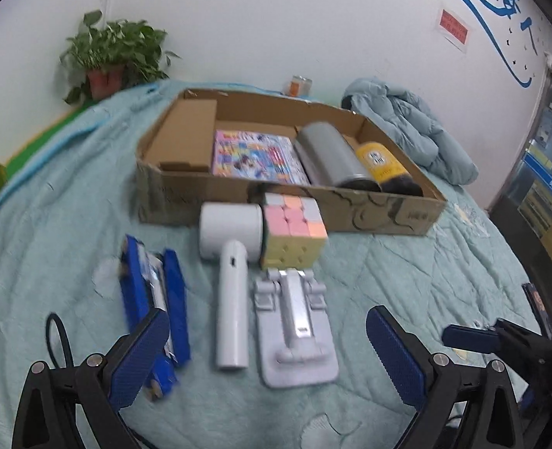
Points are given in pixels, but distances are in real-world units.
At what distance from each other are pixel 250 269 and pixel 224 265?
0.045 meters

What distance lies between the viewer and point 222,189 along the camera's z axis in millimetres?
279

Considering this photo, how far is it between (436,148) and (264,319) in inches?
30.96

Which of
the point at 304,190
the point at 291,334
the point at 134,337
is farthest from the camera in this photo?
the point at 304,190

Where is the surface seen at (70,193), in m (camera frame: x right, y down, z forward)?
(-0.343, -0.059, 0.288)

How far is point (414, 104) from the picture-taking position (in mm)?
672

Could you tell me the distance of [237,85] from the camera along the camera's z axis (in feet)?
2.958

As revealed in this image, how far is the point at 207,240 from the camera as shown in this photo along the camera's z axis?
0.250 metres

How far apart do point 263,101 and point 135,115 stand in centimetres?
36.3

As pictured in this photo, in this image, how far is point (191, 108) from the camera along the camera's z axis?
42.6cm

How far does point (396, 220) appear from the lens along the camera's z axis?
1.194 ft

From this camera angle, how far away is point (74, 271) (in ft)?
0.669

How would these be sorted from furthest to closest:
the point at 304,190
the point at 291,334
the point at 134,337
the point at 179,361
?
1. the point at 304,190
2. the point at 291,334
3. the point at 179,361
4. the point at 134,337

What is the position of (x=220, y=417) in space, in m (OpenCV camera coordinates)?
(-0.046, 0.162, 0.149)

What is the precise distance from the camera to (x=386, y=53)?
92.3 cm

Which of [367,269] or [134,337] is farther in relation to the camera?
[367,269]

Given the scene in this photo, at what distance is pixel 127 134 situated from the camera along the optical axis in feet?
1.515

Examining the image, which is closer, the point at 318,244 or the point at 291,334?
the point at 291,334

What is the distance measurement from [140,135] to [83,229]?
0.305 meters

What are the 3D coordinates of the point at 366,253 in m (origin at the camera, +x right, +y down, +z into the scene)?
(0.134, 0.042, 0.334)

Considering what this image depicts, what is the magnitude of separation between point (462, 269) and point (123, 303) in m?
0.538

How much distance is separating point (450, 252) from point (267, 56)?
1050mm

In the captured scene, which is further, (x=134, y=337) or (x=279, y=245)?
(x=279, y=245)
